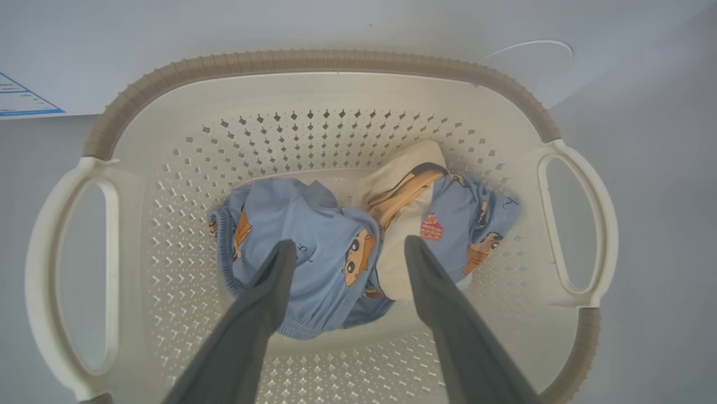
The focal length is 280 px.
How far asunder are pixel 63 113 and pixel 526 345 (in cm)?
40.0

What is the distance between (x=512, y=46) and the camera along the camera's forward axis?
0.21 m

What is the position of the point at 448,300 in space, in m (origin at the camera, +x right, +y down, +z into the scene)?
(0.025, 0.028, 0.075)

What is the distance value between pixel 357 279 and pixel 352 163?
0.370ft

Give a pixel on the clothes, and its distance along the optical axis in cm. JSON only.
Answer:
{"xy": [314, 224], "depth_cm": 20.7}

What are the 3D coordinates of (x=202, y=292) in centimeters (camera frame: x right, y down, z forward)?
(-12.7, 7.9, 22.6)

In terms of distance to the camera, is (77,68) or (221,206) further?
(221,206)

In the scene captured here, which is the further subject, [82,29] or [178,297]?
[178,297]

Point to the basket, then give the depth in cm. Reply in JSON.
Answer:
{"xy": [314, 59], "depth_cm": 17.4}

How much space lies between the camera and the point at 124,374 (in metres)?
0.14

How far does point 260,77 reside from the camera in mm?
170

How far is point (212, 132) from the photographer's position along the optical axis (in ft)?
0.64

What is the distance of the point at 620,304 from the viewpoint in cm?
33.2

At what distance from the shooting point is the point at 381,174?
0.25 m

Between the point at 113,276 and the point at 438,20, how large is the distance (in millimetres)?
248

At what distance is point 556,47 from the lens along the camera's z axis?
220mm

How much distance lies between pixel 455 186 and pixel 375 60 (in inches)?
4.80

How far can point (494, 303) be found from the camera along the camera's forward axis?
0.23 meters

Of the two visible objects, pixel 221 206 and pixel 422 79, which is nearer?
pixel 422 79
